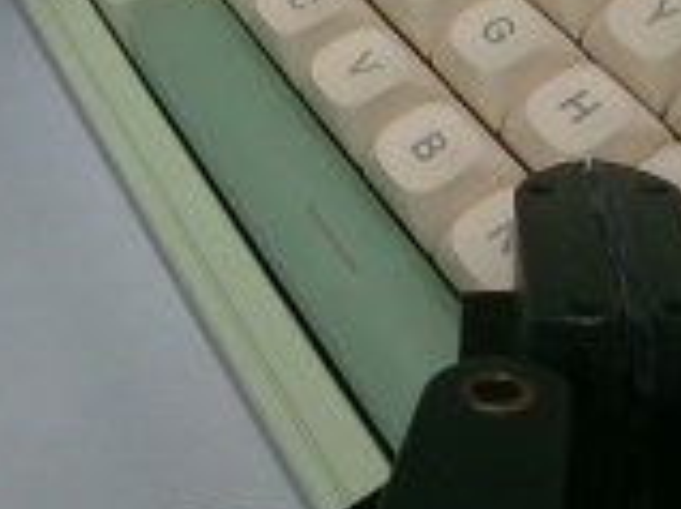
What is the direct line distance between pixel (417, 425) and pixel (152, 173)? (in cm) Tell me briefly.
~9.3cm
I want to know how far pixel (588, 100) is from pixel (383, 44). (in cm) Answer in a sentence.
It comes to 3.4cm.
Say the depth of pixel (383, 198). (in cm) Tell me briefly.
Estimated at 13.3cm.
If you measured straight from pixel (40, 348) to pixel (383, 198) with a ruler, what would you get? (in cm) Tell me briefly.
Somewhere around 7.0cm.
Pixel (32, 224) and pixel (152, 173): which one is nearer to the camera? Tell me briefly.
Should be pixel (152, 173).
Is pixel (40, 348) more in the foreground than pixel (588, 100)? Write 1 for yes and 0 for no.
0
